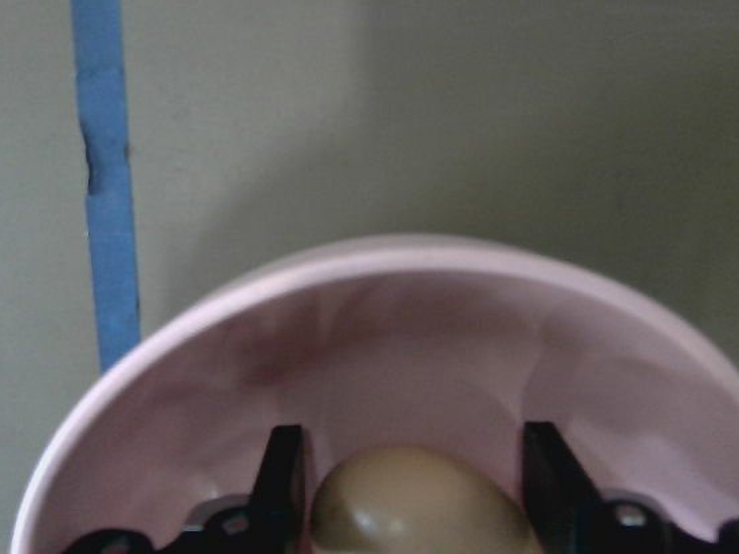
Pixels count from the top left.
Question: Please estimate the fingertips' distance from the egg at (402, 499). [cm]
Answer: 2.7 cm

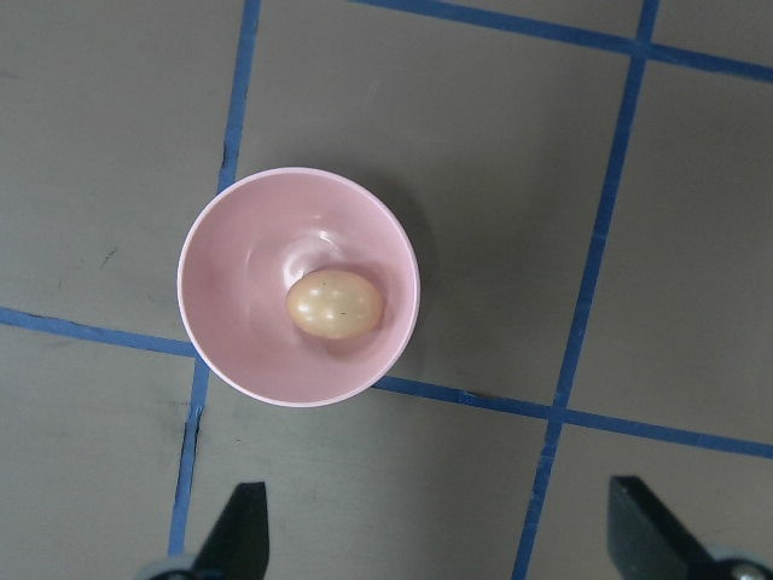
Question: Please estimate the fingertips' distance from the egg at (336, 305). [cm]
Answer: 18.2 cm

